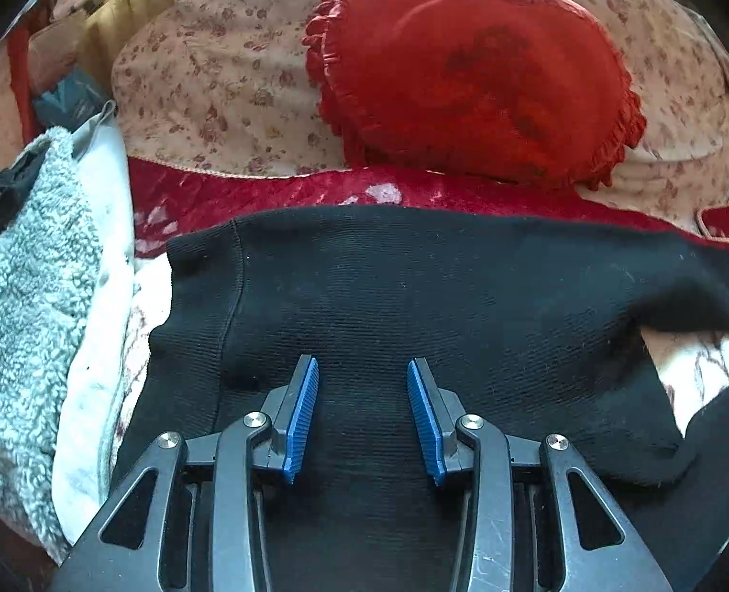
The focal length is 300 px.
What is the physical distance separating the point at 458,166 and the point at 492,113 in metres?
0.07

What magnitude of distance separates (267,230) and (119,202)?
9.01 inches

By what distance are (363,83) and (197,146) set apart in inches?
11.88

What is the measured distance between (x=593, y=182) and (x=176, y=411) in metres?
0.48

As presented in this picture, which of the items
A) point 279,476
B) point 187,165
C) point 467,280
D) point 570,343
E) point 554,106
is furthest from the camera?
point 187,165

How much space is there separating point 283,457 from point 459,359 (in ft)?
0.27

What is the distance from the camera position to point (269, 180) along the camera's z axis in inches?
11.80

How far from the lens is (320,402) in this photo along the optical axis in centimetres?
11.6

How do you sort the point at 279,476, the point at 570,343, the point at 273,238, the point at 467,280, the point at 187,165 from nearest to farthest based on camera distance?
1. the point at 279,476
2. the point at 570,343
3. the point at 467,280
4. the point at 273,238
5. the point at 187,165

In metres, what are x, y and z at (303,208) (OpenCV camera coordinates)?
(-0.038, -0.055, 0.175)

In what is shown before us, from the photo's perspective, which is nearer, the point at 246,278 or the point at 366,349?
the point at 366,349

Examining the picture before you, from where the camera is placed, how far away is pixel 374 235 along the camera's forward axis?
167 millimetres

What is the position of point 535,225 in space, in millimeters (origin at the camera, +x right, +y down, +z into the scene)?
(115, -47, 171)

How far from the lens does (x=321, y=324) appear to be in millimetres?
133

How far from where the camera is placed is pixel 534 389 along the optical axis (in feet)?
0.34

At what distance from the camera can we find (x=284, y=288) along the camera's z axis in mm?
148

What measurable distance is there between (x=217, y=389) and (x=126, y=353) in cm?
10.9

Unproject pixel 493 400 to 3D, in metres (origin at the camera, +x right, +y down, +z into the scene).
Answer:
(0.052, 0.042, 0.106)

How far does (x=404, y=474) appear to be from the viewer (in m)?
0.09

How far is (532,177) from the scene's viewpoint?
0.874 feet

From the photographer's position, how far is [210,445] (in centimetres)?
6.9

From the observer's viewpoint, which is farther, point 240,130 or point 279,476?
point 240,130
